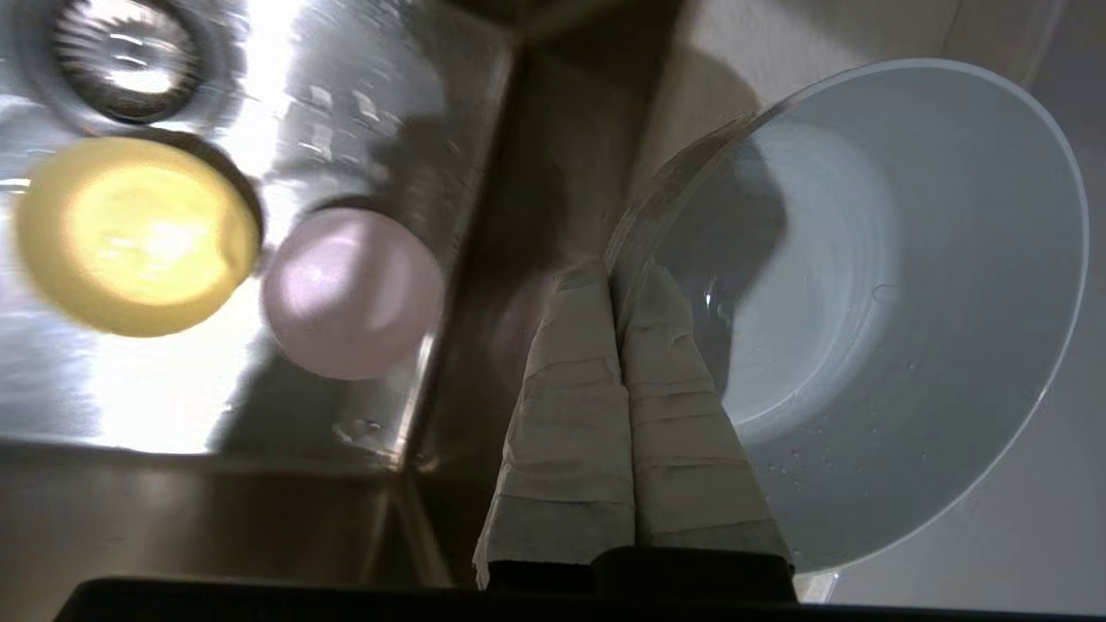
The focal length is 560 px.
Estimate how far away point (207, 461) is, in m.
0.419
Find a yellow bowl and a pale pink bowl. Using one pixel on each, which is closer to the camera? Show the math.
Yellow bowl: at (136, 225), depth ≈ 36.3 cm
Pale pink bowl: at (374, 322), depth ≈ 44.9 cm
Compare the depths: 36.3 < 44.9
Closer to the camera: yellow bowl
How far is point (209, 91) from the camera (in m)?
0.383
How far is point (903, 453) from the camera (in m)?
0.216
